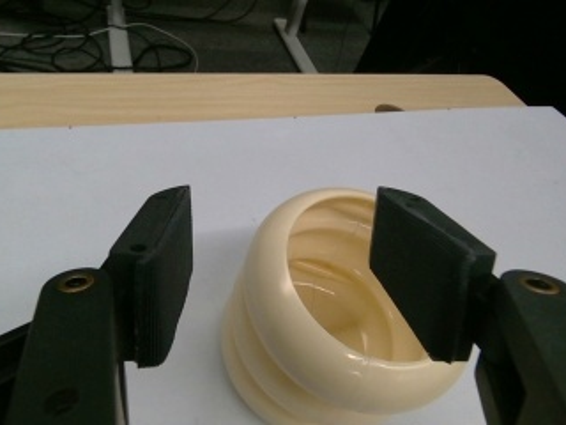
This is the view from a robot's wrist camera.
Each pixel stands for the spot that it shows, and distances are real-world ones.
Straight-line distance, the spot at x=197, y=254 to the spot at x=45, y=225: 99 millimeters.
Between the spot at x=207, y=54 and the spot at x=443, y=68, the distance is 877 millimeters.
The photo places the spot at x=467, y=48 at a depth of 1188 millimeters.
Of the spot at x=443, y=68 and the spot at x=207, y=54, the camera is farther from the spot at x=207, y=54.
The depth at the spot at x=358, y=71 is 1478 millimeters.
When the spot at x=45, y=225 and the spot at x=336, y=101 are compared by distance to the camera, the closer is the spot at x=45, y=225.
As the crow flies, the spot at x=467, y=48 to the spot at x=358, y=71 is 399 millimeters.
